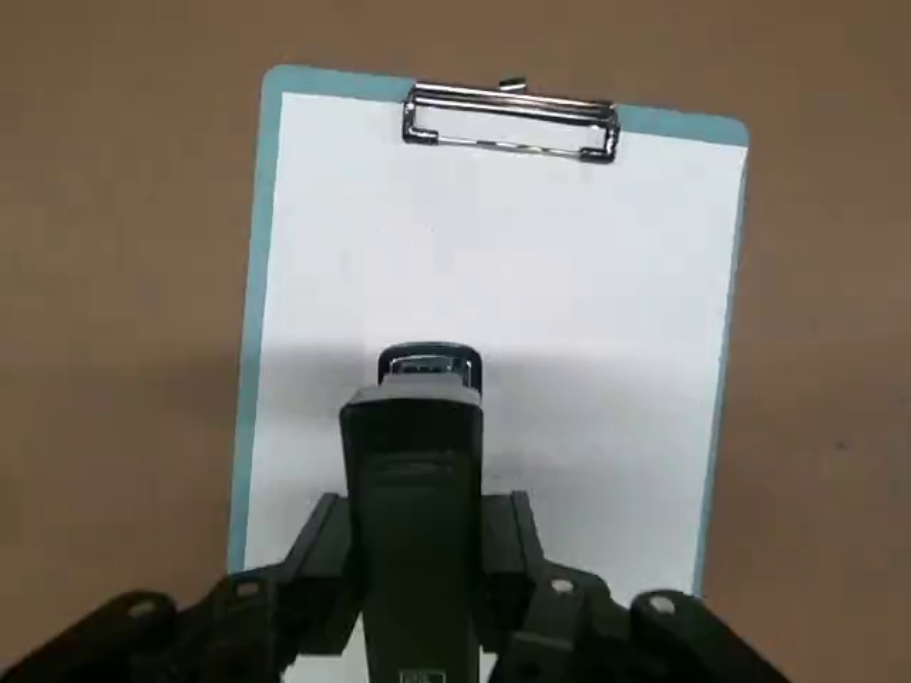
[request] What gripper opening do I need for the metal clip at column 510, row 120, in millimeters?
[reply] About 32 mm
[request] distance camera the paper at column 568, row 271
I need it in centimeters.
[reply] About 25.0 cm
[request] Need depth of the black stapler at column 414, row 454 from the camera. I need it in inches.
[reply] About 4.5 in
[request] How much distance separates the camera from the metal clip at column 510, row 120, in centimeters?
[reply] About 24.4 cm
